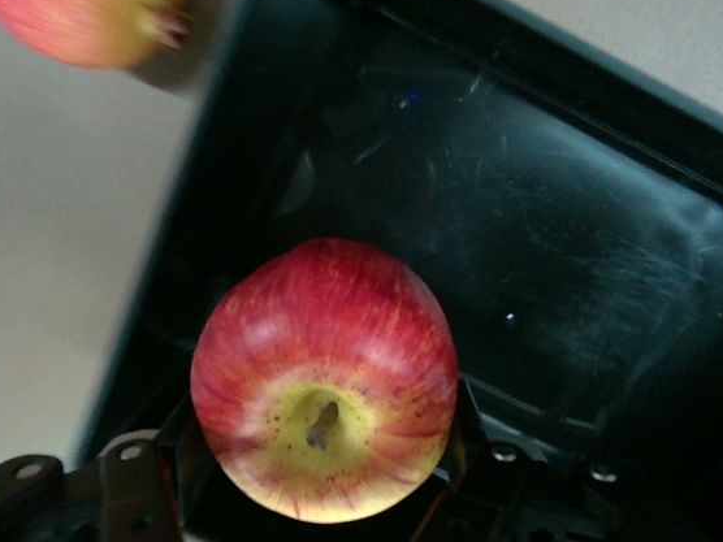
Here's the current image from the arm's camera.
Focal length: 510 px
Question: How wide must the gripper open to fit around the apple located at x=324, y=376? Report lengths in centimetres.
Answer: around 6.9 centimetres

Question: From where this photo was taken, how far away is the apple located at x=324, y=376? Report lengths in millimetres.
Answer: around 119 millimetres

